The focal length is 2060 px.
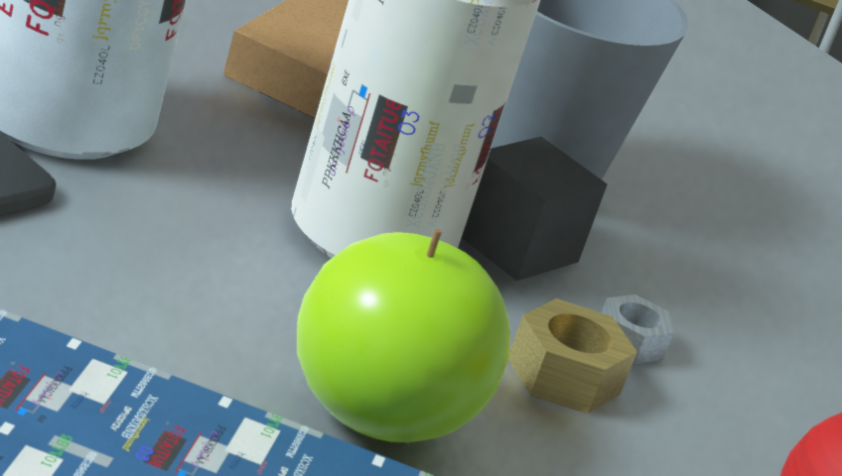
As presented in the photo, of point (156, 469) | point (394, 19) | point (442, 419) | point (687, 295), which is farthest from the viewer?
point (687, 295)

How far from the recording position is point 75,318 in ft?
2.359

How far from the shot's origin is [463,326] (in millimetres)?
674

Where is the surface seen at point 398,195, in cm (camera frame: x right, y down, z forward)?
(-0.8, -1.6, 77.3)

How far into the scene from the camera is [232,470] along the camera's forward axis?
650mm

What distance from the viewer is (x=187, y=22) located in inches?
36.93

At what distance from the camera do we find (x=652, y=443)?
2.464 ft

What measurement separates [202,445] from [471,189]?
18.2 centimetres

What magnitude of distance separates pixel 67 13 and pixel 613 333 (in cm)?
23.6

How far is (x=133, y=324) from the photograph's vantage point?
72.5 centimetres

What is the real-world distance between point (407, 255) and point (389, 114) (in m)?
0.089

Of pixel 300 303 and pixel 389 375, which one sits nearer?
pixel 389 375

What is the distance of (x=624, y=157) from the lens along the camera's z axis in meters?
0.943

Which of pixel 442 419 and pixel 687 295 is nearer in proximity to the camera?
pixel 442 419

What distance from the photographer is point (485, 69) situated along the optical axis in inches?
29.59

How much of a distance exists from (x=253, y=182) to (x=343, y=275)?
15.9 cm

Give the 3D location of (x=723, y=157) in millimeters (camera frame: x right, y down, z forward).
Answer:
(142, -38, 972)
